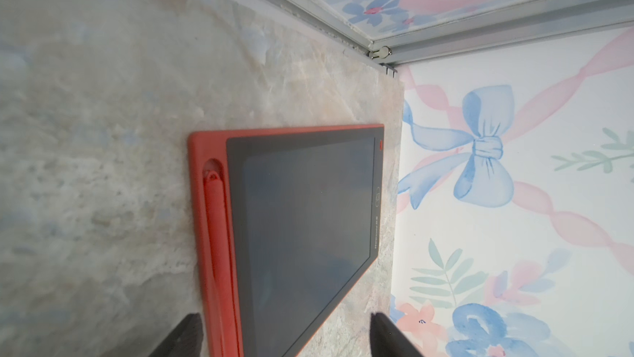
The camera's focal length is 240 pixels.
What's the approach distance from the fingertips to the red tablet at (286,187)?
About 2.5 inches.
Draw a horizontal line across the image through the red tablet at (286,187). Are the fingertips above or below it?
Below.
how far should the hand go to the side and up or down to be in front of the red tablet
Left by 0.0 inches, up by 0.9 inches.
